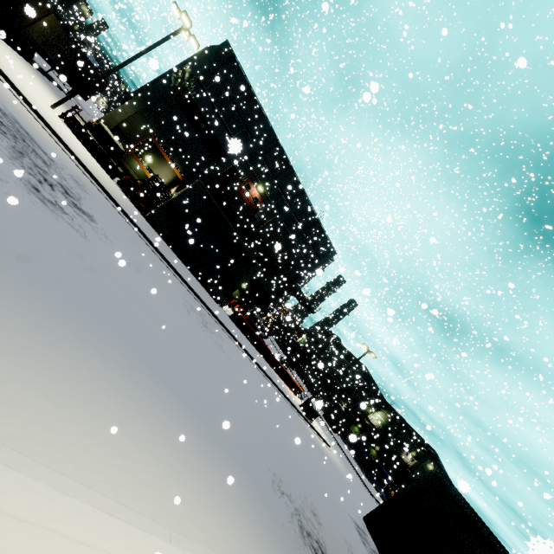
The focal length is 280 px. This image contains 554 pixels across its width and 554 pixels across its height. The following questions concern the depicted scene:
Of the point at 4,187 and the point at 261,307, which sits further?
the point at 261,307

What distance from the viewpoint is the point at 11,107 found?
1104 centimetres

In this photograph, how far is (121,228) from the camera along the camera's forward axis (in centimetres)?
1360

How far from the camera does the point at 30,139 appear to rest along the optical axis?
1051cm

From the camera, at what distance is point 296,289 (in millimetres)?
34188

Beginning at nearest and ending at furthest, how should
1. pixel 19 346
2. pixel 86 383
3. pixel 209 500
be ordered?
1. pixel 19 346
2. pixel 86 383
3. pixel 209 500

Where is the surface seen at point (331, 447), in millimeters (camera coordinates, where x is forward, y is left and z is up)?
(31875, -6325, -19573)

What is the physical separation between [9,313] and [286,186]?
29.7 m

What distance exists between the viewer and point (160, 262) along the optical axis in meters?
16.3

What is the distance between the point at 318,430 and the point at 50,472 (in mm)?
29716

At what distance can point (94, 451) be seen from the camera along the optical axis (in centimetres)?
400

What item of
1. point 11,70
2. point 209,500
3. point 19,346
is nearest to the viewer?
point 19,346

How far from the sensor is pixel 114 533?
315cm

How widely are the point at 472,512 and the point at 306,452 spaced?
450 inches

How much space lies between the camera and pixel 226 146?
28.0 meters

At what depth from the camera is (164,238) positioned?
21.1 meters

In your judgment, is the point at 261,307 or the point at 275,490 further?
the point at 261,307

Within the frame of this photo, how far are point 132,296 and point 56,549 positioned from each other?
23.9 feet

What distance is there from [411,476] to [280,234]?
66.7 m

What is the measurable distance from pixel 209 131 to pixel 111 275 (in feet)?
76.2

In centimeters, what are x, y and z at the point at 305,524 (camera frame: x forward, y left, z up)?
(930, -94, -829)

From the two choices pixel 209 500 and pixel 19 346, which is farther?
pixel 209 500

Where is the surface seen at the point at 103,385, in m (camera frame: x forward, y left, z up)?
(5.10, 3.19, -2.00)
